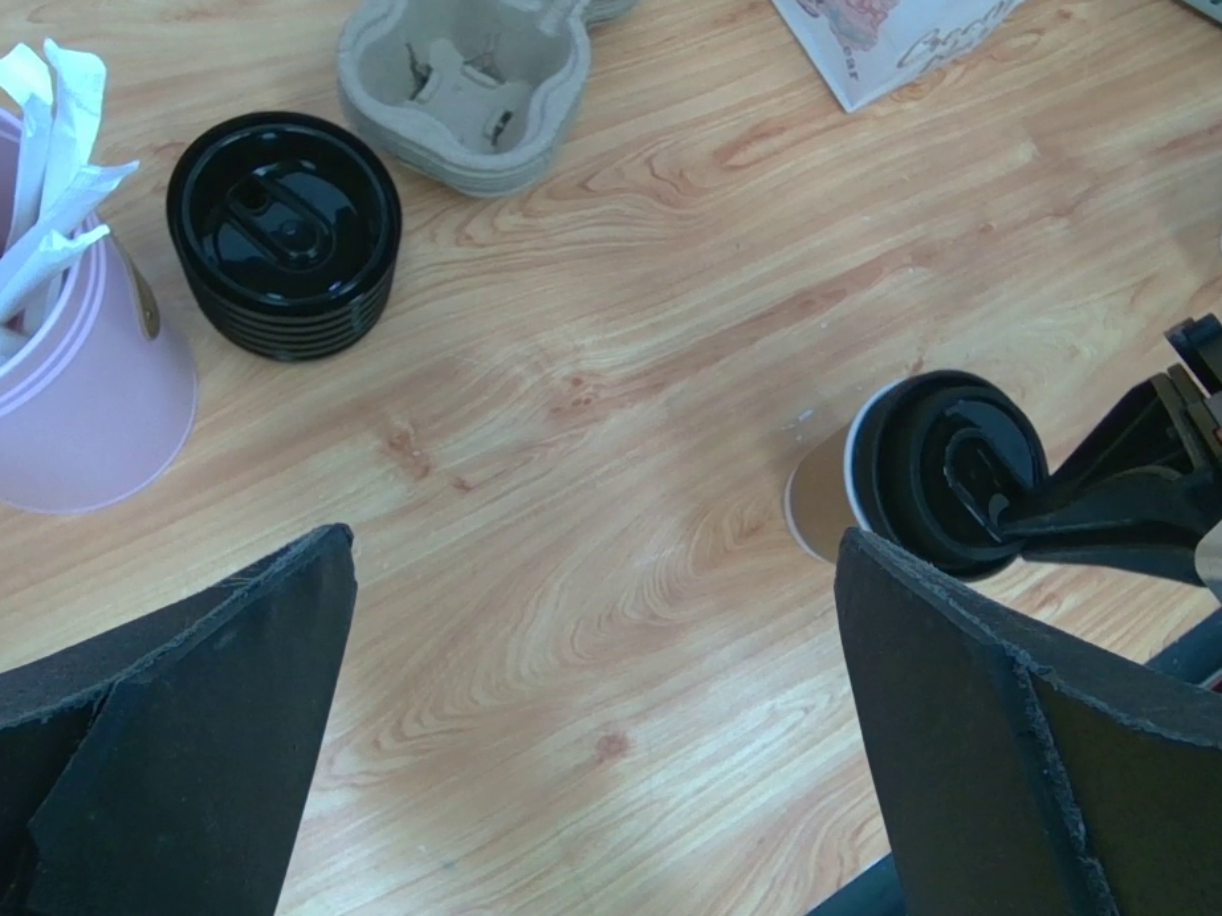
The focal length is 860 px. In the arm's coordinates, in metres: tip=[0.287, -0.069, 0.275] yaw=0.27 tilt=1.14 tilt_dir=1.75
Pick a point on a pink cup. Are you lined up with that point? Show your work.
Pink cup: pixel (64, 430)
Spot straight below the gripper: (483, 630)
Offset right in the image: about -0.152 m
Offset up in the image: about 0.057 m
Image right, in the arm's axes = (cos(yaw), sin(yaw)) = (cos(0.27), sin(0.27)) = (0.964, 0.267)
Image up, in the arm's axes = (-sin(yaw), cos(yaw)) = (-0.267, 0.964)
Move = offset right * image right + offset up * image up = -0.152 * (0.964, 0.267) + 0.057 * (-0.267, 0.964) = (-0.162, 0.014) m
New position = tip + move = (0.287, -0.069) + (-0.162, 0.014) = (0.125, -0.055) m
Distance to move = sqrt((-0.162)^2 + 0.014^2) = 0.163 m
Lined up (within 0.02 m)? 0.163 >= 0.02, so no
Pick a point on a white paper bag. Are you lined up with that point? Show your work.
White paper bag: pixel (883, 16)
Spot straight below the gripper: (483, 630)
Offset right in the image: about 0.192 m
Offset up in the image: about 0.322 m
Image right, in the arm's axes = (cos(yaw), sin(yaw)) = (cos(0.27), sin(0.27)) = (0.964, 0.267)
Image up, in the arm's axes = (-sin(yaw), cos(yaw)) = (-0.267, 0.964)
Move = offset right * image right + offset up * image up = 0.192 * (0.964, 0.267) + 0.322 * (-0.267, 0.964) = (0.099, 0.362) m
New position = tip + move = (0.287, -0.069) + (0.099, 0.362) = (0.386, 0.293) m
Distance to move = sqrt(0.099^2 + 0.362^2) = 0.375 m
Lined up (within 0.02 m)? 0.375 >= 0.02, so no
